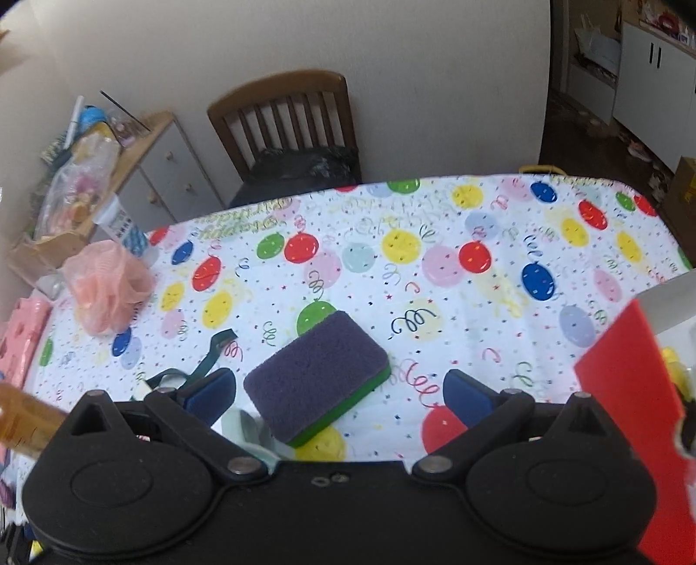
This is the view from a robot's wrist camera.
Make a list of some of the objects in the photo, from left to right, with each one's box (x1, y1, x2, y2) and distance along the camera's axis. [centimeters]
pink plastic object: [62, 240, 154, 335]; 32.3 cm
white wooden cabinet: [78, 112, 223, 241]; 79.4 cm
dark green ribbon: [146, 329, 237, 389]; 32.1 cm
wooden chair: [207, 70, 357, 181]; 90.5 cm
purple and green sponge: [243, 311, 391, 448]; 24.8 cm

